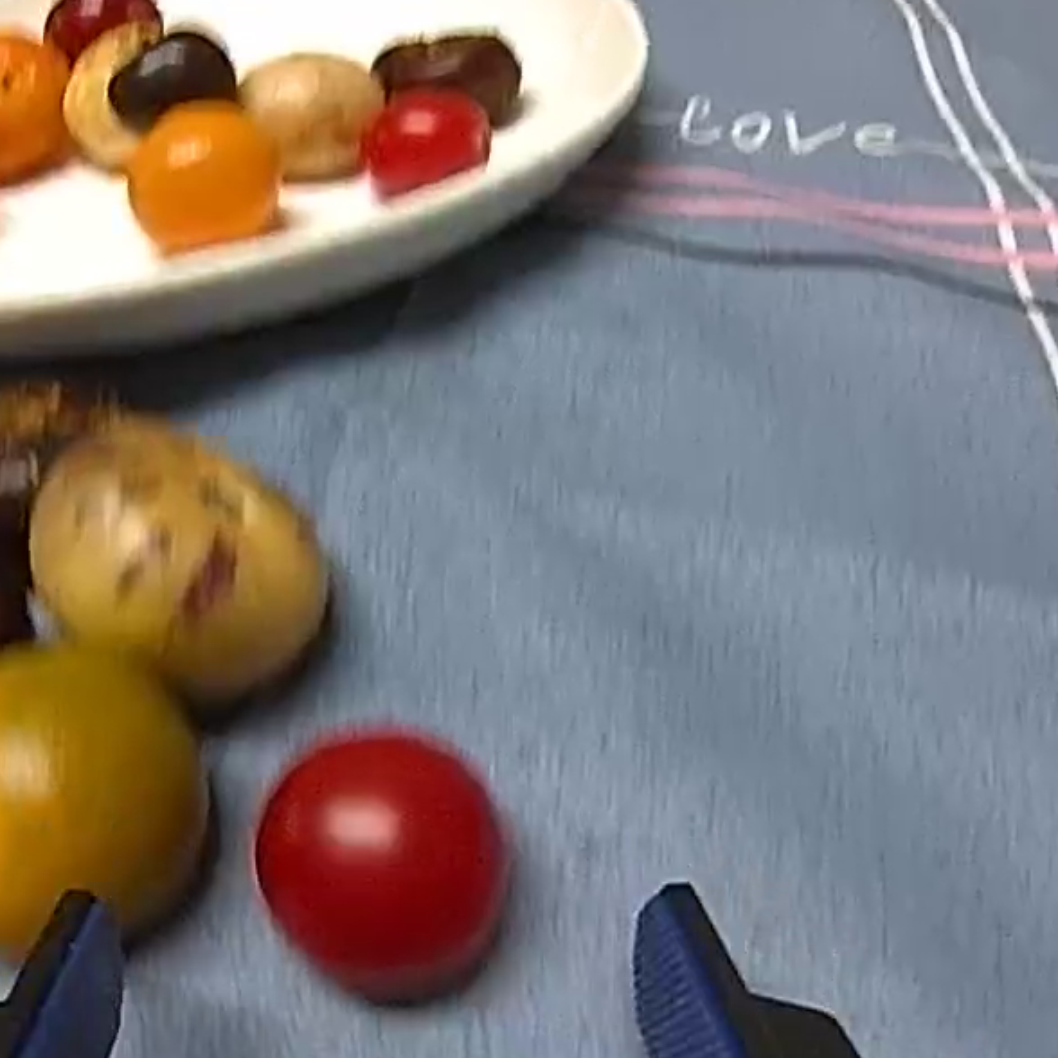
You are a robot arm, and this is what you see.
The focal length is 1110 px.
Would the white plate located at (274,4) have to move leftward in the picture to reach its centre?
No

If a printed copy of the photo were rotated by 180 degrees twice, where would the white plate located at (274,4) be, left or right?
Left

